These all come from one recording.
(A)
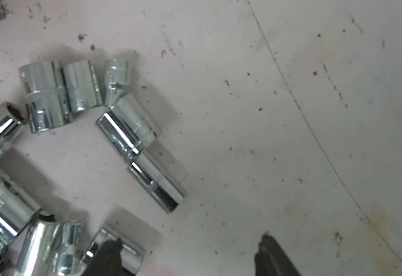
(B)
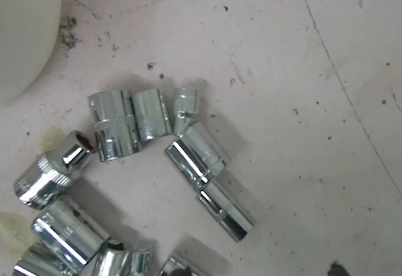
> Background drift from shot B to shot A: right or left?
left
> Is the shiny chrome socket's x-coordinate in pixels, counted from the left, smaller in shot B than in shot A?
no
